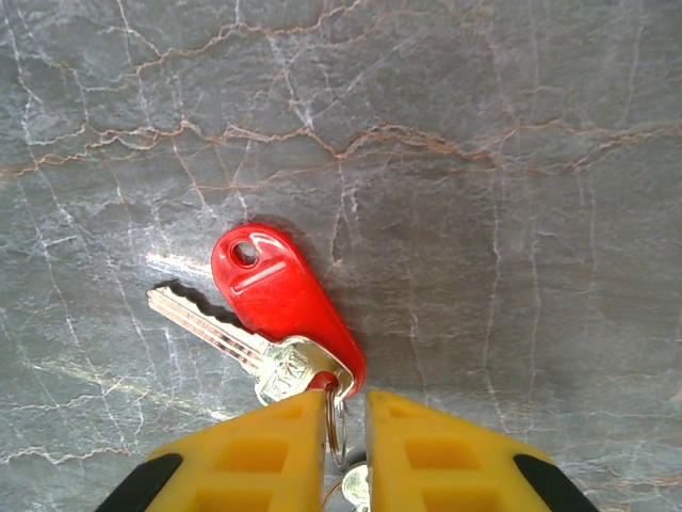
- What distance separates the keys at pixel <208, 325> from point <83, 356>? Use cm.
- Around 3.9 cm, point to point.
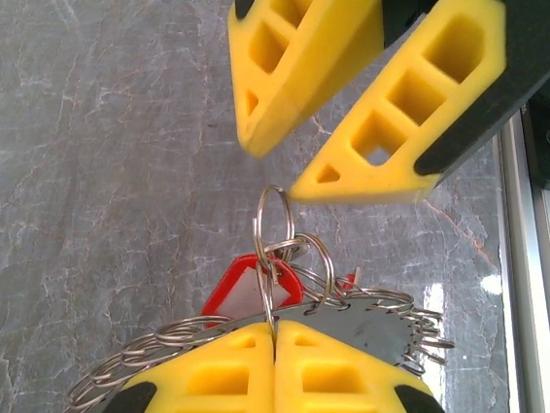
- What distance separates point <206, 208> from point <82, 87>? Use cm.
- Around 17.1 cm, point to point.
